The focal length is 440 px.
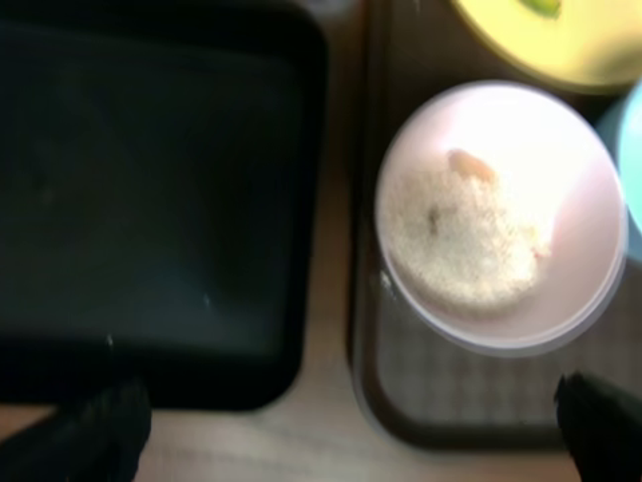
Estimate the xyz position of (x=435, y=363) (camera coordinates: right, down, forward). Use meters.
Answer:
(0.062, 0.066, 0.232)

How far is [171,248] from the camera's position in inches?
9.01

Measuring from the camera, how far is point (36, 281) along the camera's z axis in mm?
224

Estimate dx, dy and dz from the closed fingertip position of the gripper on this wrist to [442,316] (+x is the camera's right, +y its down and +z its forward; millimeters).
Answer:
(54, 3, 116)

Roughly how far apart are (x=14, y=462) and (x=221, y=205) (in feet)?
0.569

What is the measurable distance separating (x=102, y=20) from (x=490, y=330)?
252mm

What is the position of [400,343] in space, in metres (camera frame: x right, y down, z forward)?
(0.043, 0.055, 0.231)

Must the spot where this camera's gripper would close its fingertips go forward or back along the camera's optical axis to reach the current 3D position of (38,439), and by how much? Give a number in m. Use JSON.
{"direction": "back", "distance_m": 0.024}

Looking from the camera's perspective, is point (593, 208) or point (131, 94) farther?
point (131, 94)

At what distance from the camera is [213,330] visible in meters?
0.227

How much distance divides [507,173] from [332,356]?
0.140 m

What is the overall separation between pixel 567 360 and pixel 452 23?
205 millimetres

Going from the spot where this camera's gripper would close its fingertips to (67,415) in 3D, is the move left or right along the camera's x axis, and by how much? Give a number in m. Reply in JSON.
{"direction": "left", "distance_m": 0.049}

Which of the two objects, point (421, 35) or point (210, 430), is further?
point (421, 35)

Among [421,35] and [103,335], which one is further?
[421,35]

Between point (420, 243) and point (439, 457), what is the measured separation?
0.112 m

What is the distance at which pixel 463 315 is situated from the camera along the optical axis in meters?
0.214

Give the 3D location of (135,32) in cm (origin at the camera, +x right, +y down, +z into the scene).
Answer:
(-9.6, -10.8, 23.2)

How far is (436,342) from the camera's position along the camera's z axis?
0.233 meters

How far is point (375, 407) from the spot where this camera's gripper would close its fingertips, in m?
0.138

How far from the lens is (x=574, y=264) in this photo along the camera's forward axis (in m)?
0.211

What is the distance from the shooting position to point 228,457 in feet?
0.732

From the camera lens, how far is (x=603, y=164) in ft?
0.648

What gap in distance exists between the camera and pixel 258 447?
22.4cm

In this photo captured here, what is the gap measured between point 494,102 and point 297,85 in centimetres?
10.4
